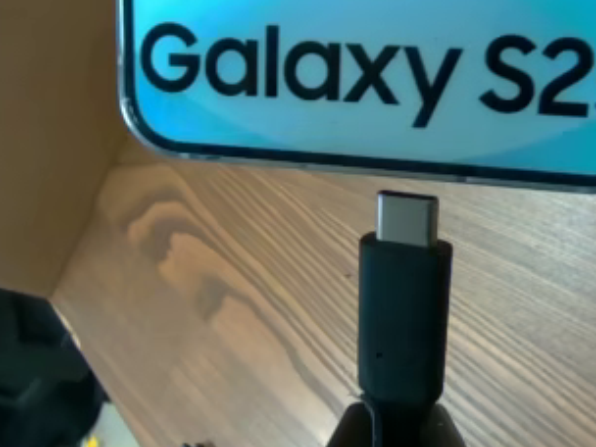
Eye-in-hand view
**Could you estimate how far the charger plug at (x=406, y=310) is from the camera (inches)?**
3.4 in

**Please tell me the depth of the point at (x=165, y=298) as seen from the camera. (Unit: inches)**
27.6 in

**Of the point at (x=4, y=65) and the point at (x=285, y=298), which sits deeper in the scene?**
the point at (x=4, y=65)

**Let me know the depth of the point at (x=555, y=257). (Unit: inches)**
15.0 in

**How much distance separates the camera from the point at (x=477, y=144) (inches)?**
2.6 in

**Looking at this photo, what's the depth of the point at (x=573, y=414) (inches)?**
13.7 in

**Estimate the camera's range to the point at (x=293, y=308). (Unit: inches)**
21.6 in

